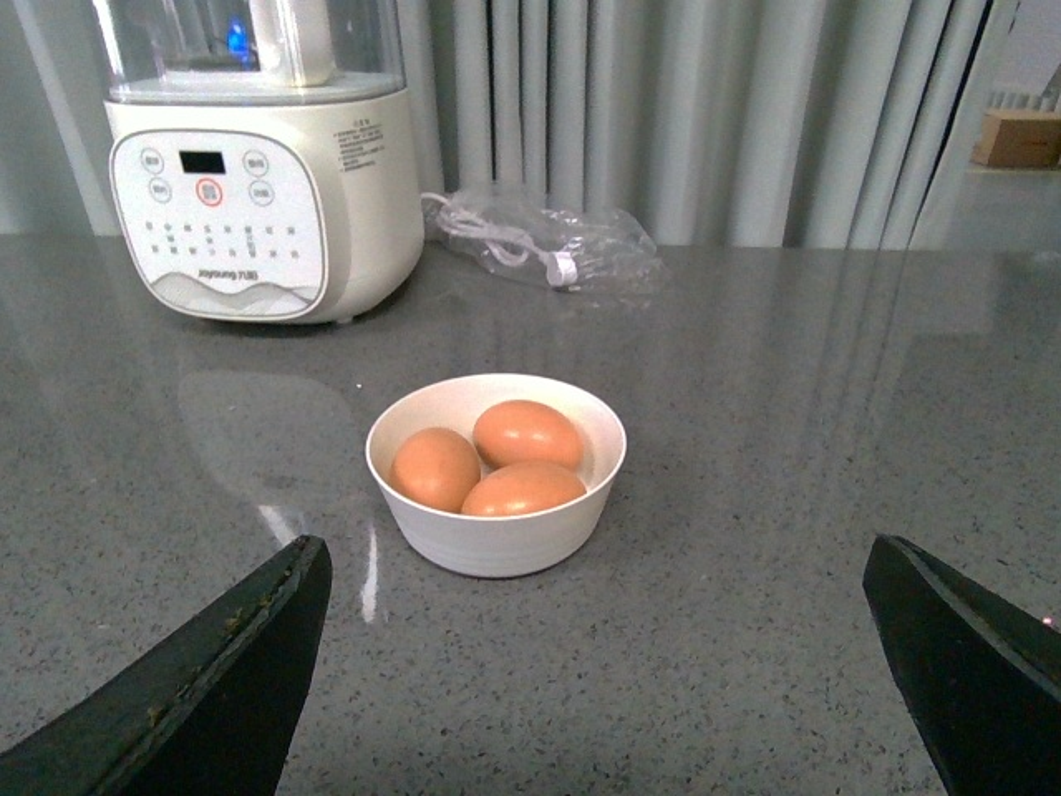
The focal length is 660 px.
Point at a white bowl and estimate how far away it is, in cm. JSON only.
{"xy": [469, 546], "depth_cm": 27.1}
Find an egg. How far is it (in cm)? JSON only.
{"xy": [436, 471], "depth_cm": 29.5}
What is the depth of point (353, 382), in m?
0.450
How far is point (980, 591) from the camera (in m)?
0.083
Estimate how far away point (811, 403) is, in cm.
42.6
